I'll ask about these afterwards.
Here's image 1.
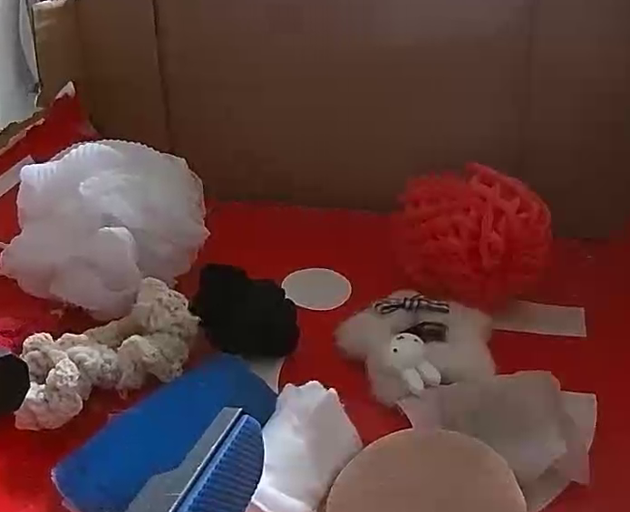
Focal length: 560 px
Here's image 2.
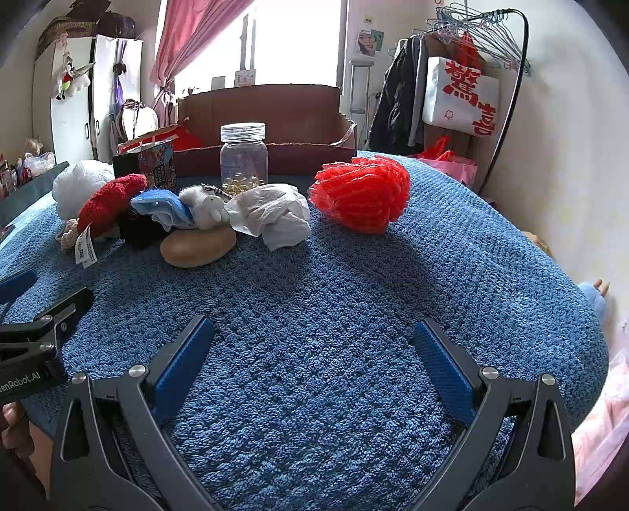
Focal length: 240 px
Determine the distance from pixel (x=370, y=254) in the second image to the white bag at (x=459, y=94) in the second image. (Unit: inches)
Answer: About 40.2 in apart.
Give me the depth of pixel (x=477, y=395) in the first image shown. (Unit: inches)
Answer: 6.9 in.
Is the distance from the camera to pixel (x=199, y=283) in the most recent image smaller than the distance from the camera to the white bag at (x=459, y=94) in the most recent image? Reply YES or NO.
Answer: YES
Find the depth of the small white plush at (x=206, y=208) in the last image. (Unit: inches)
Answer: Roughly 6.1 in from the viewpoint.
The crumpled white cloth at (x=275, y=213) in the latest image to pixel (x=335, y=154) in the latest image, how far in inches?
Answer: Approximately 6.6 in.
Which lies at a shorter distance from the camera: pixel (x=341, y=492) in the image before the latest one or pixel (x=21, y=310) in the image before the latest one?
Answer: Pixel (x=341, y=492) in the image before the latest one is closer to the camera.
